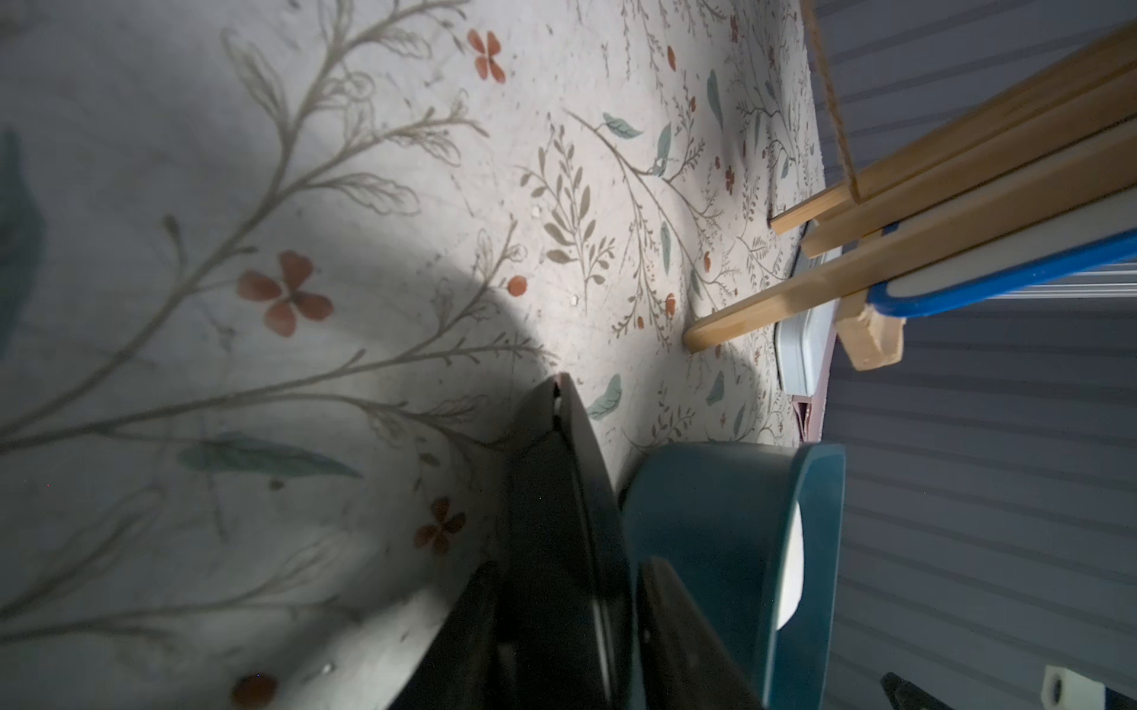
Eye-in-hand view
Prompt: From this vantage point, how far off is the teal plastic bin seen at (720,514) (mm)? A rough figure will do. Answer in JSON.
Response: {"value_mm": 137}

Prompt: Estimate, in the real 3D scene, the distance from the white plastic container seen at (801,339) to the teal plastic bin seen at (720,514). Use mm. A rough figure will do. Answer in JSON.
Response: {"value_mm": 279}

